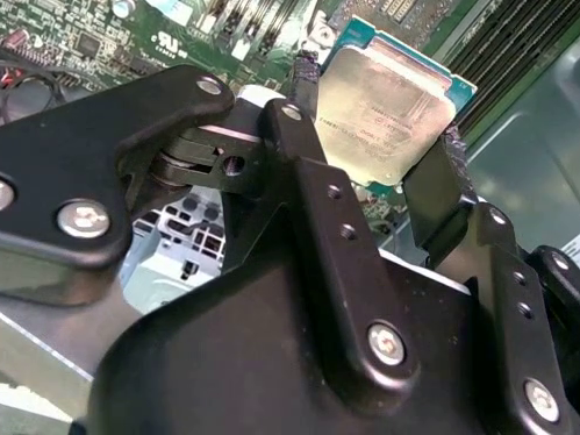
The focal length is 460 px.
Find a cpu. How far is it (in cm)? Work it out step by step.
Location: (386, 104)
Edges: (321, 75), (432, 143)
Apparent size = sqrt((432 - 321)^2 + (143 - 75)^2) = 130 px
Real size: about 4.2 cm
Depth = focal length * real size / apparent size = 460 * 4.2 / 130 = 14.9 cm
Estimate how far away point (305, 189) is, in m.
0.08
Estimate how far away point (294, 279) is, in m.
0.07
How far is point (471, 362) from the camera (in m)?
0.08
